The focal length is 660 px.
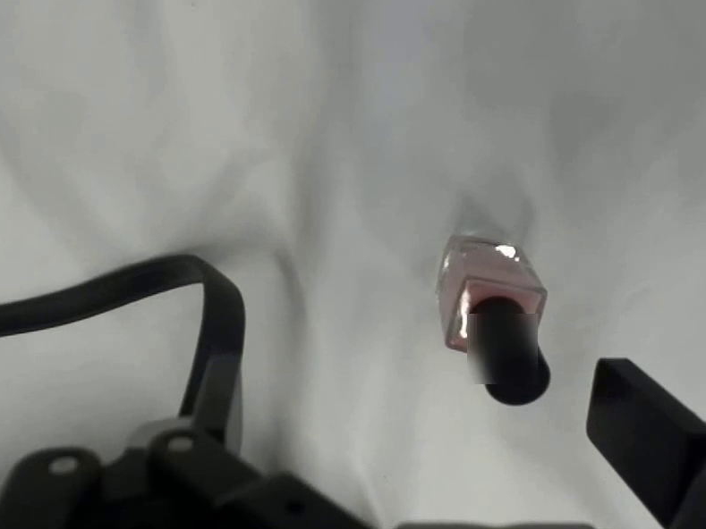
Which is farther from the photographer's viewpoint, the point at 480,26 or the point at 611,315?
the point at 611,315

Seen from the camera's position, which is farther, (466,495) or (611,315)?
(466,495)

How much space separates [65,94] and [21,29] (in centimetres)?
2.5

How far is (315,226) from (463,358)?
0.080 metres

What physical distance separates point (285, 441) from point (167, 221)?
0.361 feet

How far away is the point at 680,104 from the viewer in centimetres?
22.9

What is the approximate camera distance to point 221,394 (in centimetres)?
13.2

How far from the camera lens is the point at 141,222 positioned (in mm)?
250

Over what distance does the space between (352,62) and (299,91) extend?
0.068 feet

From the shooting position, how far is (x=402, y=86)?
0.229 metres

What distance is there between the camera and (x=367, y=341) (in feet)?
0.872

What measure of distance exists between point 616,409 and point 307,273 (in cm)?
13.2

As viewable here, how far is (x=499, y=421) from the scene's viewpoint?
0.908 feet

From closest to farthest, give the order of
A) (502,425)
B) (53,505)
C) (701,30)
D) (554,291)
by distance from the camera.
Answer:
1. (53,505)
2. (701,30)
3. (554,291)
4. (502,425)

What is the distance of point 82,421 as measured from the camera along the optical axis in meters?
0.287

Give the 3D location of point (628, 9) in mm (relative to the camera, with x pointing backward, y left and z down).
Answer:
(-218, -86, -80)

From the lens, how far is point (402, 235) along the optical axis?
249 mm

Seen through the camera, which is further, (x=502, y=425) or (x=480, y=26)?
(x=502, y=425)

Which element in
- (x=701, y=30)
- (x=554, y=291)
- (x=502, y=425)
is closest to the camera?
(x=701, y=30)

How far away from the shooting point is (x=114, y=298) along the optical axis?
262 mm

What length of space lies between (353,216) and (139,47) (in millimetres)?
97

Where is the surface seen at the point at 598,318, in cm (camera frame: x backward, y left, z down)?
(-25.8, -9.2, 2.1)

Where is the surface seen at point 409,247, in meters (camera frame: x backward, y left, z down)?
(-0.251, -0.021, -0.006)
